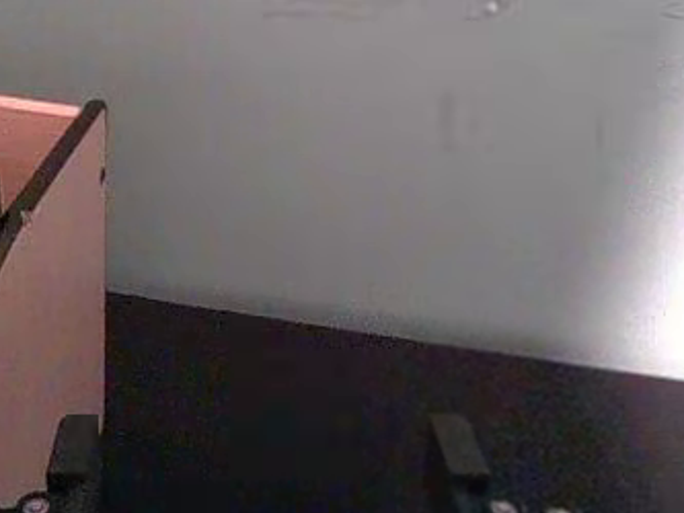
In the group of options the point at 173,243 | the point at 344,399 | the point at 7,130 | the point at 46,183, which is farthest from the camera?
the point at 173,243

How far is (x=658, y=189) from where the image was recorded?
0.356 m

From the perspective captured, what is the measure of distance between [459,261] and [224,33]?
0.148 meters

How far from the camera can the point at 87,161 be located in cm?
22.3

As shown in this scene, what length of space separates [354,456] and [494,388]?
0.256 ft

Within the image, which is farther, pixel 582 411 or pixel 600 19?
pixel 582 411

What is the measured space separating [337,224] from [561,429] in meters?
0.125

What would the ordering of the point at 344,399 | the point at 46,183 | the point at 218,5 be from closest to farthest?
the point at 46,183 < the point at 218,5 < the point at 344,399

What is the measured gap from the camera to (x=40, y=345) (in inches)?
8.18

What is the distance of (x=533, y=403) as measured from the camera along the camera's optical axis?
0.363 metres

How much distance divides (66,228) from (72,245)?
0.011 metres

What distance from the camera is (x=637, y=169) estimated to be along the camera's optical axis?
13.81 inches

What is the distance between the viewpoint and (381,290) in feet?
1.274

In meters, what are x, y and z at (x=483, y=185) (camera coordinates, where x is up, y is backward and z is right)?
(0.031, -0.356, 0.059)

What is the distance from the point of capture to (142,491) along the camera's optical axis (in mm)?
290

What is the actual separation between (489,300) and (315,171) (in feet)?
0.341

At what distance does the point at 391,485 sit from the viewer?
0.314 metres

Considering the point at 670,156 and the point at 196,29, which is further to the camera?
the point at 670,156

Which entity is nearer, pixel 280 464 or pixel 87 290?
pixel 87 290

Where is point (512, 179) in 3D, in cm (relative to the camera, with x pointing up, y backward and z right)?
(3.3, -35.4, 7.1)

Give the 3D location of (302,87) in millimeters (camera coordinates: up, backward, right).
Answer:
(70, -330, -16)

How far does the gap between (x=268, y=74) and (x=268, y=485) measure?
0.525 ft

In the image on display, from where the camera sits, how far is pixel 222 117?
338 millimetres
